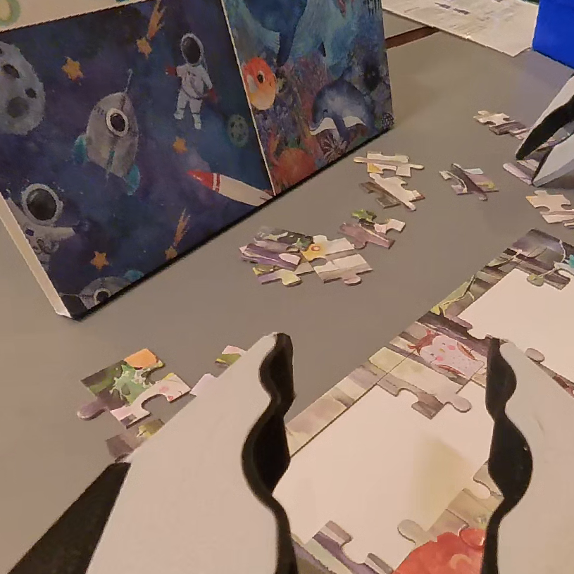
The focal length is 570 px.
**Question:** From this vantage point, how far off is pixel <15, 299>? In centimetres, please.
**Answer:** Roughly 30.7 centimetres from the viewpoint.

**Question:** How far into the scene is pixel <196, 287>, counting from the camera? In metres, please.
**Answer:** Roughly 0.315 metres from the viewpoint.

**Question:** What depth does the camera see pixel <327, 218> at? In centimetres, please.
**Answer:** The camera is 37.0 centimetres from pixel <327, 218>.

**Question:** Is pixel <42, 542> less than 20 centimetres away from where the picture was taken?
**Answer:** Yes.

